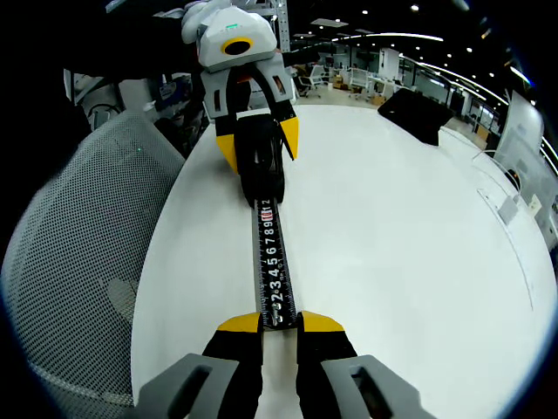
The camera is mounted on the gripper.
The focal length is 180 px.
How wide do my fingers need to spread to hold the tape measure? In centimetres, please.
2.3
What's the depth of the tape measure in this frame? In centimetres, please.
12.8
